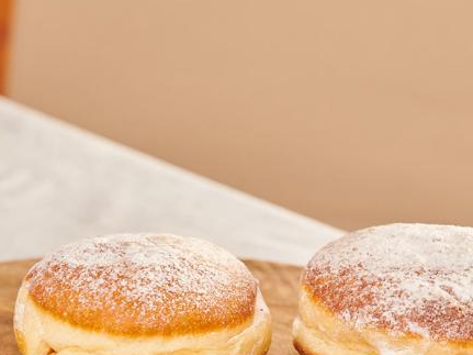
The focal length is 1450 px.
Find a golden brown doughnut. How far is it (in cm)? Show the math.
Position in the image: (142, 320)
Edge pixels: (14, 318), (269, 322)
Span in pixels = sqrt((269 - 14)^2 + (322 - 318)^2) = 255 px
True span ≈ 8.9 cm
Depth = focal length * true span / span in pixels = 1450 * 8.9 / 255 = 50.6 cm
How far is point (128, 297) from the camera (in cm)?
49.8
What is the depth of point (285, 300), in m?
0.621
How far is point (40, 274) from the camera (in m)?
0.523
